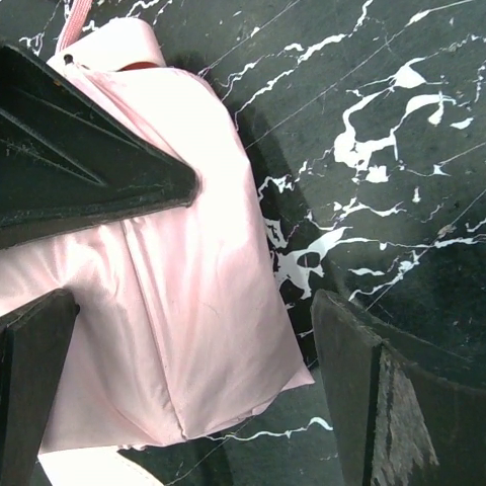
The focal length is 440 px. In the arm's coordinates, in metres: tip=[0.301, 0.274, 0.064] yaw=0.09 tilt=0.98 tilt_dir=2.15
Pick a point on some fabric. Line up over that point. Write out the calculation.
Fabric: at (184, 358)
Going straight down, the gripper lands at: (190, 299)
Error right in the image ~ 0.006 m
Error up in the image ~ -0.017 m
Image right, in the arm's axes = (cos(yaw), sin(yaw)) = (cos(0.09), sin(0.09)) = (0.996, 0.090)
Image up, in the arm's axes = (-sin(yaw), cos(yaw)) = (-0.090, 0.996)
Move = error right * image right + error up * image up = 0.006 * (0.996, 0.090) + (-0.017) * (-0.090, 0.996) = (0.008, -0.016) m
Goal = tip + move = (0.301, 0.274) + (0.008, -0.016) = (0.309, 0.258) m
Distance to move = sqrt(0.008**2 + (-0.016)**2) = 0.018 m
Already lined up (within 0.02 m)? 0.018 < 0.02, so yes
